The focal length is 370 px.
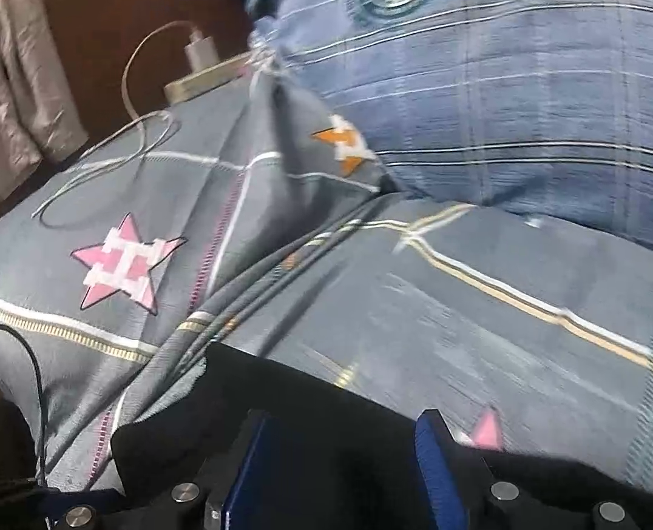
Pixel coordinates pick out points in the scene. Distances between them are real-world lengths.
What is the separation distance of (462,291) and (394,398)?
0.10m

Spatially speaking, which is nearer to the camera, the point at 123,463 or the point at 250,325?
the point at 123,463

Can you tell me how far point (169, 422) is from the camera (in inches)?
7.59

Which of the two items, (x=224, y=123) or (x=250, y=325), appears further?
(x=224, y=123)

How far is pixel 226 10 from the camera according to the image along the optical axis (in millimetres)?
522

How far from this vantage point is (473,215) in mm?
354

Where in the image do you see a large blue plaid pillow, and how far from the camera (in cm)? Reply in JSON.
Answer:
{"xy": [578, 77], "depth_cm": 24.9}

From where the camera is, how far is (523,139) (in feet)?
1.01

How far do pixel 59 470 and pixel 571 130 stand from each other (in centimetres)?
52.0

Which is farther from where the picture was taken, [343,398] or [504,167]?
[504,167]

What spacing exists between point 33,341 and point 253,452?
271 millimetres

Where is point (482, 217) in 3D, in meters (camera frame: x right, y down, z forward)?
(0.153, -0.051, 0.347)

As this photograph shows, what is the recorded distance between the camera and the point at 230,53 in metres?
0.55

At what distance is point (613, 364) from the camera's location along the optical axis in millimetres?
168

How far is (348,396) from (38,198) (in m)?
0.41

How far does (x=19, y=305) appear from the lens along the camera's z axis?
0.809 feet

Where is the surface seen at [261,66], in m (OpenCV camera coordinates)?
(-0.095, -0.295, 0.490)

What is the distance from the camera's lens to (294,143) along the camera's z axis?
1.310 feet
